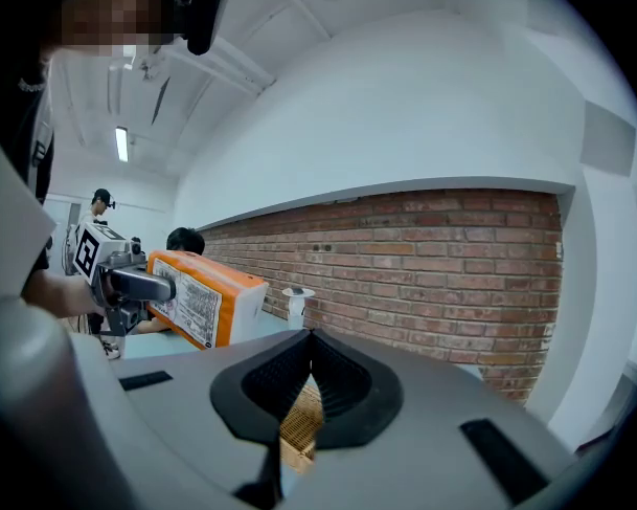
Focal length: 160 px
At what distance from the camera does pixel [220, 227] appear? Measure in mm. approx. 1496 millimeters
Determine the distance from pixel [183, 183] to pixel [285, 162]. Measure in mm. approx. 3553 millimeters
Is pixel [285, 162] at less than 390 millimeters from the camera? no
